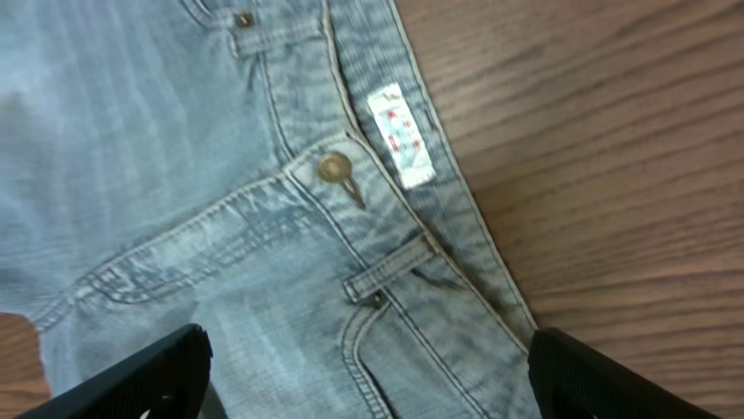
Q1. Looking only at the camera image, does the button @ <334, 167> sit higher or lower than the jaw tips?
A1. In the camera image, the button @ <334, 167> appears higher than the jaw tips.

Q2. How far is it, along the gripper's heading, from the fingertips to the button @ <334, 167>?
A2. It's 12.6 centimetres.

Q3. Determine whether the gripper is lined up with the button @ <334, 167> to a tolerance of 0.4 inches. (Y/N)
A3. N

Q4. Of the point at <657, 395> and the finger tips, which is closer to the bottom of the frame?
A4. The point at <657, 395> is closer to the bottom edge than the finger tips.

